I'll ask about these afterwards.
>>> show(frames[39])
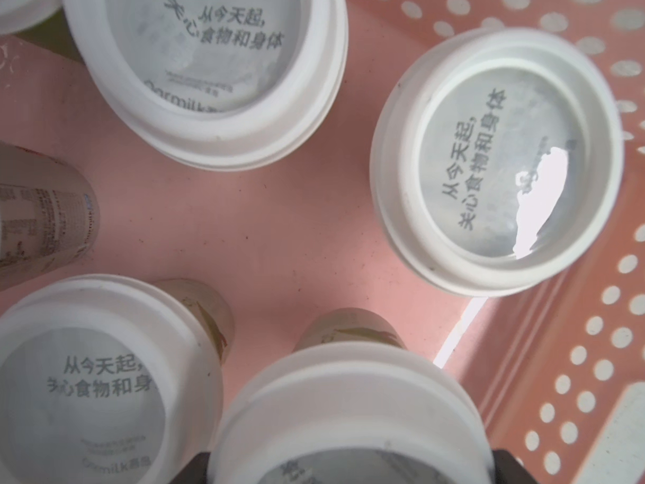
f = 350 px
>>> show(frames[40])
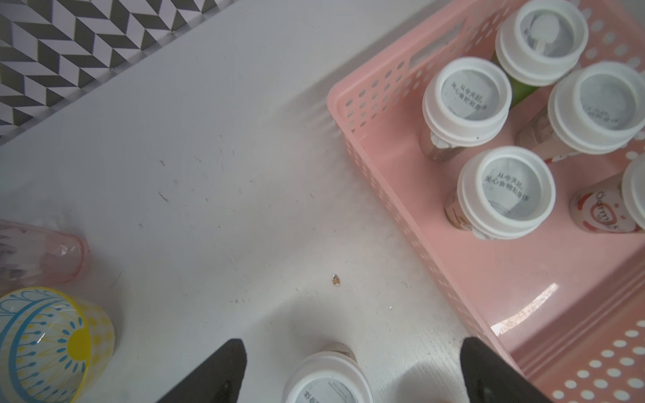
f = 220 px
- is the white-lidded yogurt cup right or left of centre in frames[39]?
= right
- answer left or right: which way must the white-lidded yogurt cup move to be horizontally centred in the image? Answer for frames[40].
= left
